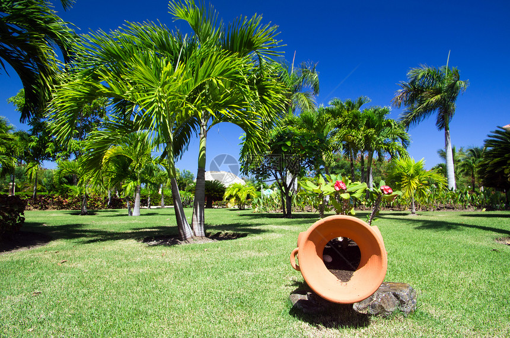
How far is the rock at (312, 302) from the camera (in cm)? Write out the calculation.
Edges: (291, 293), (326, 311)
Physical size: about 35.1 cm
Size in pixels = sqrt((326 - 291)^2 + (311 - 293)^2) = 39 px
Focal length: about 280 px
Distance = focal length * physical size / size in pixels = 280 * 35.1 / 39 = 252.0 cm
